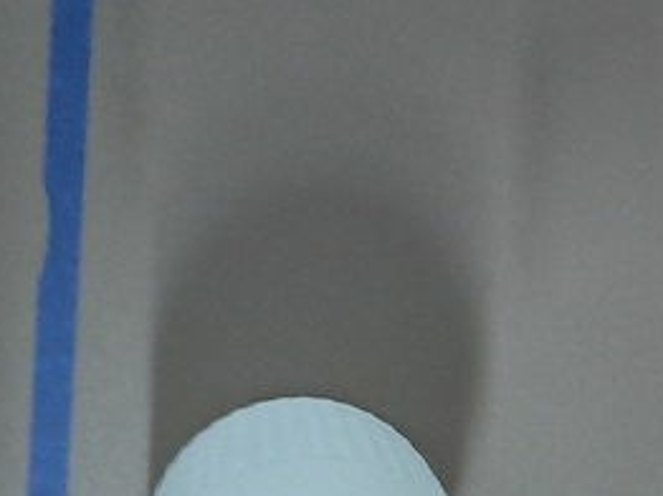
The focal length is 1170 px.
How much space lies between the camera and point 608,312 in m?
0.298

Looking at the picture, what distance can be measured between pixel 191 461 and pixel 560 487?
97 mm

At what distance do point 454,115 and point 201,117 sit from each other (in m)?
0.062

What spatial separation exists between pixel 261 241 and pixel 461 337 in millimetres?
56

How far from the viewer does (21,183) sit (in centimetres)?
27.8

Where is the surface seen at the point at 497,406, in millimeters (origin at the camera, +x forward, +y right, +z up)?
(298, 42, -40)

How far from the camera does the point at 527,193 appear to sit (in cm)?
29.1

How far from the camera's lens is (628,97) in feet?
0.951

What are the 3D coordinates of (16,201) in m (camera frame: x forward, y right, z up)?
(0.279, -0.076, 0.011)

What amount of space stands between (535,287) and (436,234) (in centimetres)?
2.8

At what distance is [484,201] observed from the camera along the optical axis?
0.290 m

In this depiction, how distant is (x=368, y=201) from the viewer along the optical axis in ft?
0.943

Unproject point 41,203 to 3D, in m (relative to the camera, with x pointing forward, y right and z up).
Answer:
(0.280, -0.070, 0.011)

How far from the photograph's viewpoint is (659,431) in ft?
0.996

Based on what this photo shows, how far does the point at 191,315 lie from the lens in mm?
287

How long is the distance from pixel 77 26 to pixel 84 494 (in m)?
0.116

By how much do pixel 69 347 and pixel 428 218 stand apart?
9.4cm

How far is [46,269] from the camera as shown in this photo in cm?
28.2
